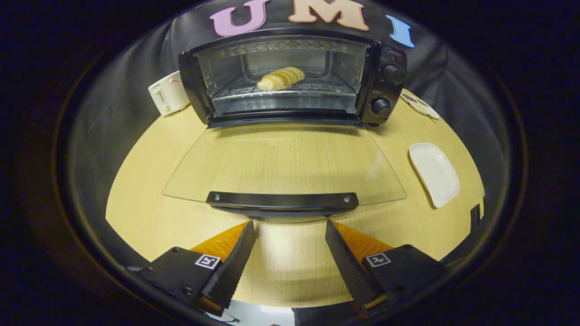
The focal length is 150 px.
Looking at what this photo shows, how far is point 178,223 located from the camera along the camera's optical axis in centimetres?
14.9

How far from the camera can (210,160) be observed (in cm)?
21.5

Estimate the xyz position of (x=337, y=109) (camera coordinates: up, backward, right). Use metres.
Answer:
(0.117, -0.226, 0.075)

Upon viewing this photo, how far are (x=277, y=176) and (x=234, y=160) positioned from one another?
77 mm

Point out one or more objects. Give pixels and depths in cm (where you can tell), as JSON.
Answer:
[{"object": "white appliance", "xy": [168, 93]}, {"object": "white plate", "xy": [434, 173]}, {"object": "bare table", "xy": [149, 181]}, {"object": "glass door", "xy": [285, 163]}, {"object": "door handle", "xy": [282, 200]}, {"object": "toaster oven", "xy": [378, 86], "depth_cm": 16.4}]

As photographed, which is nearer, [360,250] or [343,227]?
[360,250]

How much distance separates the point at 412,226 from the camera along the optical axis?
0.14 metres

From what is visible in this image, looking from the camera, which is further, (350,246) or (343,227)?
(343,227)

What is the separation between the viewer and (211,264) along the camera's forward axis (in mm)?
56

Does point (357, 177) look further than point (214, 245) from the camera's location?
Yes

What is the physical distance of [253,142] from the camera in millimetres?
235

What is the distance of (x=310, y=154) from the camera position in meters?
0.22

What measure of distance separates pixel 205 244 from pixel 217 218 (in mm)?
78

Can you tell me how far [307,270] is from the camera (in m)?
0.12

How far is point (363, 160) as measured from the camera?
0.696ft

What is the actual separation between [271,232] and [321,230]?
55mm

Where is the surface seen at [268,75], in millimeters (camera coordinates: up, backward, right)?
(164, -181, -38)

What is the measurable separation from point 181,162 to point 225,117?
0.411 feet
